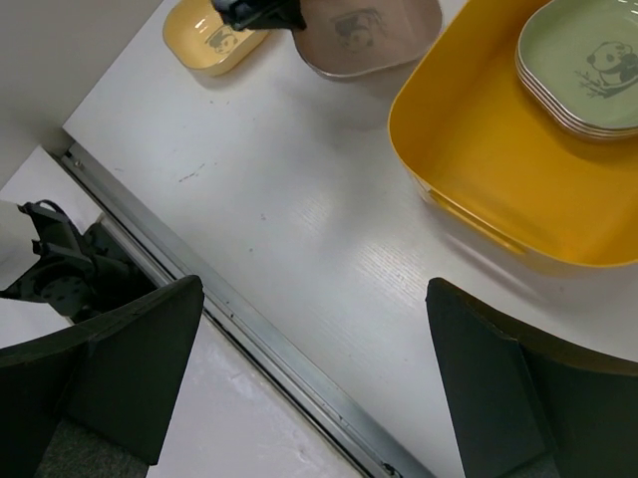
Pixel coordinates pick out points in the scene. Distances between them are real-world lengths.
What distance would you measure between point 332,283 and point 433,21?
279mm

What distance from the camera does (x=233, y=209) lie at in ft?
1.521

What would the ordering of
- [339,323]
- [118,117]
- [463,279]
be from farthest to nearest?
[118,117] > [339,323] > [463,279]

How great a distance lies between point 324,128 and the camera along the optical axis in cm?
45.6

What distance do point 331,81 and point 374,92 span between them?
0.057m

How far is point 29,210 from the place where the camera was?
14.01 inches

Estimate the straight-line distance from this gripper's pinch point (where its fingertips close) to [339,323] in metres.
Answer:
0.251

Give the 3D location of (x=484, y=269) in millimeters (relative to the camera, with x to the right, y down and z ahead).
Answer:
(146, 31, 363)

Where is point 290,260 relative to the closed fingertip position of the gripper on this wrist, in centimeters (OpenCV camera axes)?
(-3.4, 0.7, 27.5)

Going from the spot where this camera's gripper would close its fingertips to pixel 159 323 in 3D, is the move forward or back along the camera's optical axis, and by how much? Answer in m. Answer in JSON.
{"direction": "back", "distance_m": 0.037}

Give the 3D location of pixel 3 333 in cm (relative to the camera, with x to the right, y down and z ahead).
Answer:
(-43.3, 12.9, 51.6)

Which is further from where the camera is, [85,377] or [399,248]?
[399,248]

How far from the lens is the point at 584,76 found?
35.9cm

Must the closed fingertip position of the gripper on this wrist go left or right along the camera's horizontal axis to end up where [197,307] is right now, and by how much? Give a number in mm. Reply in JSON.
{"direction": "left", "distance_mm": 43}

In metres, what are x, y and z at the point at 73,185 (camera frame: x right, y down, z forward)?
(-0.359, -0.071, 0.547)

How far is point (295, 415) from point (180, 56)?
1.567ft

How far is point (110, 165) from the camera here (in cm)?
54.6

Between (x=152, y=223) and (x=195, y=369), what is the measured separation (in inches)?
7.88

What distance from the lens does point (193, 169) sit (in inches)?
19.61

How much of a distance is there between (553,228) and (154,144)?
491 mm

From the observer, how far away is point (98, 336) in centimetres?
8.6

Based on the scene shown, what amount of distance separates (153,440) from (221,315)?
1.100ft

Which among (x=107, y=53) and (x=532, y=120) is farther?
(x=107, y=53)

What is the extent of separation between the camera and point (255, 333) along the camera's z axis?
1.366 feet

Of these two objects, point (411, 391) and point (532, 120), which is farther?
point (532, 120)

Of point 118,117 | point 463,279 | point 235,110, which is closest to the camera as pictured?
point 463,279

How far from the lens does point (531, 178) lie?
370 mm
